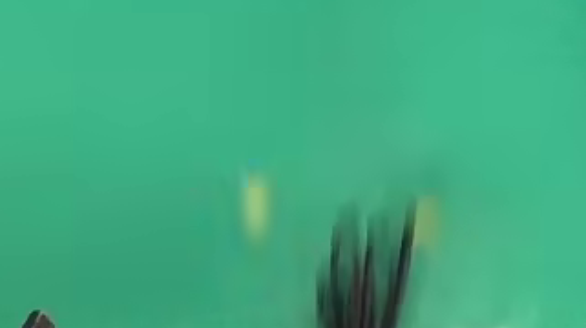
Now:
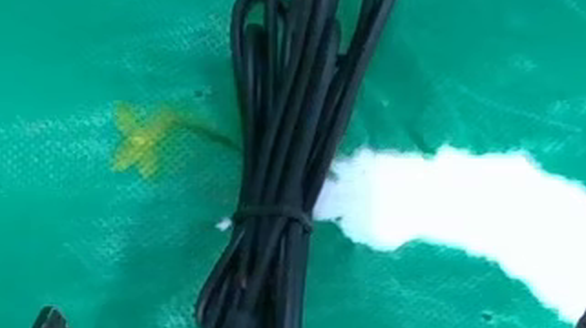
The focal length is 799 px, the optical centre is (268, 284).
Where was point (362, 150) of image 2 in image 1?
out of view
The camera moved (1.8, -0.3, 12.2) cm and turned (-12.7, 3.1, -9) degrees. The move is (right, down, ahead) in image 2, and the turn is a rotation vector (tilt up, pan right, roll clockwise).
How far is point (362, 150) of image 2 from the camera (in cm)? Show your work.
Same point in image 1: out of view, so can't triangulate
Depth ≈ 17.6 cm
